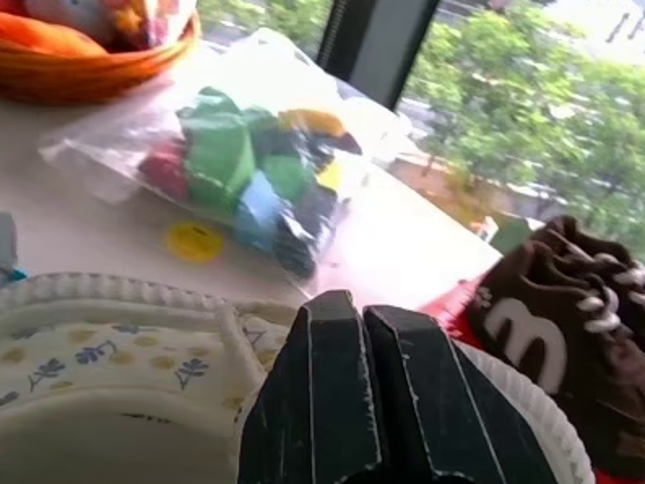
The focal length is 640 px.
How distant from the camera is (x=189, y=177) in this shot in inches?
17.49

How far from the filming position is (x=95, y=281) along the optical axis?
15.9 cm

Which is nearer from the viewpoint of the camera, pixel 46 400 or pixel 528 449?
pixel 528 449

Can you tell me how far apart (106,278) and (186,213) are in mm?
330

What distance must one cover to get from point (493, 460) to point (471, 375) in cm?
1.3

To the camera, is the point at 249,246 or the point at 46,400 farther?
the point at 249,246

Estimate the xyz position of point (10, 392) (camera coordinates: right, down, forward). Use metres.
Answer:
(-0.066, 0.032, 0.132)

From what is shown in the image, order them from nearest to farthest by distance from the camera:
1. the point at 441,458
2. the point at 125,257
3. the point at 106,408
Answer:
the point at 441,458
the point at 106,408
the point at 125,257

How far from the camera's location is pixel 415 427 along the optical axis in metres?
0.07

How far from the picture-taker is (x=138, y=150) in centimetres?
45.2

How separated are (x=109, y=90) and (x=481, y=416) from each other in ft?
1.70

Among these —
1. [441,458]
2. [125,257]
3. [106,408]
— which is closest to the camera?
[441,458]

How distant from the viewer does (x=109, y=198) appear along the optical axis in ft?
1.54

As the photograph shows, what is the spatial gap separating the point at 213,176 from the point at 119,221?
77mm

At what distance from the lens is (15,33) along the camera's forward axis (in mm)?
503

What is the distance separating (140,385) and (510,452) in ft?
0.28

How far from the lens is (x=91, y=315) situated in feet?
0.50

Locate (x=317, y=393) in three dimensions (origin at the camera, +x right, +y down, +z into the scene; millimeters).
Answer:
(-1, 17, 69)

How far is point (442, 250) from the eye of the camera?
55.2cm

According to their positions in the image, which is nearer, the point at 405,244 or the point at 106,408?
the point at 106,408

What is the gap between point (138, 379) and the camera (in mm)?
129

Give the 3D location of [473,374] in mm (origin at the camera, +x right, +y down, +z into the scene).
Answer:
(18, 16, 75)

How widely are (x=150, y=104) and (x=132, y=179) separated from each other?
60 millimetres
